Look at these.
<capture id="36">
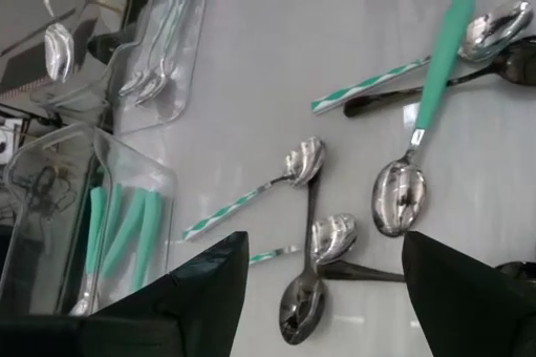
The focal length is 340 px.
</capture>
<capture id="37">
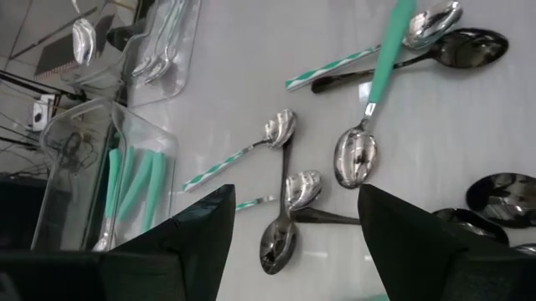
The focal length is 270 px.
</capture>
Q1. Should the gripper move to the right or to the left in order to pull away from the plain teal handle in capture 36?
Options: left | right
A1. left

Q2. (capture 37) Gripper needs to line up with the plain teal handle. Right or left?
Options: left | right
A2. right

